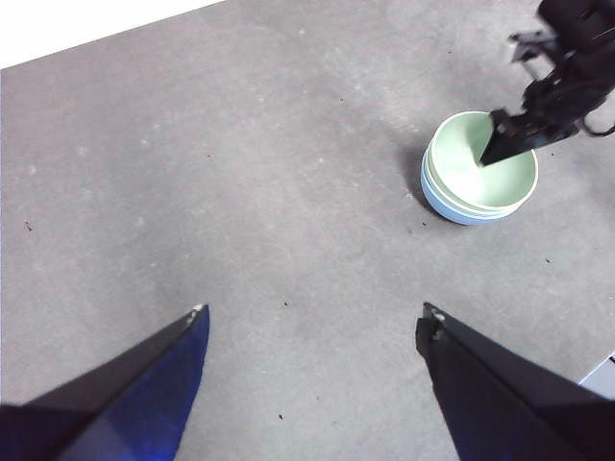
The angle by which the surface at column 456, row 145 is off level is 55°.
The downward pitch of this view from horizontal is 61°.
